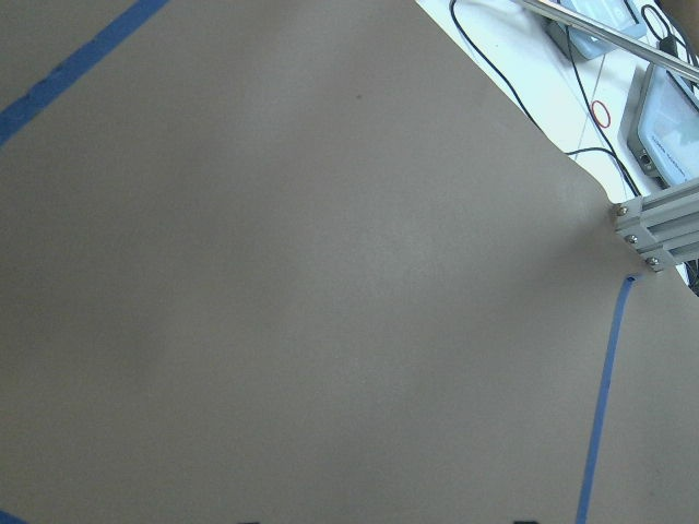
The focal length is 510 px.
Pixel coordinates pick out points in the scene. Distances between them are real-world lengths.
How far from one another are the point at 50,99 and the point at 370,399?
21.5 centimetres

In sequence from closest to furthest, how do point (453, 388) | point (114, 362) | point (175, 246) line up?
point (114, 362)
point (175, 246)
point (453, 388)

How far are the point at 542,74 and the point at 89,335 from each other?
634mm

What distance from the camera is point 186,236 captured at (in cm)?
24.9

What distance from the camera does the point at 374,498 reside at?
262 millimetres

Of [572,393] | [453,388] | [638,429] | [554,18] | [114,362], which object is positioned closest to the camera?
[114,362]

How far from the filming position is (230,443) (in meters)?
0.23

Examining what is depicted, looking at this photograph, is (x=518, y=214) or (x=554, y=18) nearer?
(x=518, y=214)

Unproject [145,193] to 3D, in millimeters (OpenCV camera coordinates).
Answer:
(-98, -34, 244)

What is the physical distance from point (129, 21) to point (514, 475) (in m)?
0.34

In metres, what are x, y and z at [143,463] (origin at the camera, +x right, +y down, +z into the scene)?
(-0.087, 0.084, 0.214)

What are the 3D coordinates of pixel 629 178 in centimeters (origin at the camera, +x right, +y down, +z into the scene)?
(38.7, -12.0, 70.2)

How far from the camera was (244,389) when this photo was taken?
244 millimetres

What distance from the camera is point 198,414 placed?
0.755 feet

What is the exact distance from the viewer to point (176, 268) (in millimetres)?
242

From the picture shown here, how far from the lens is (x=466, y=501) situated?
0.29m

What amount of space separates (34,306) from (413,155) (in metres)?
0.24

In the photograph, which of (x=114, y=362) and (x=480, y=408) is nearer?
(x=114, y=362)

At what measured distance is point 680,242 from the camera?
0.42m

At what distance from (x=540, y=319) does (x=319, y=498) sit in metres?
0.21

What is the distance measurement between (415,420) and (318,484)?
0.221ft

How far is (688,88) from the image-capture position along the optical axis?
32.26 inches
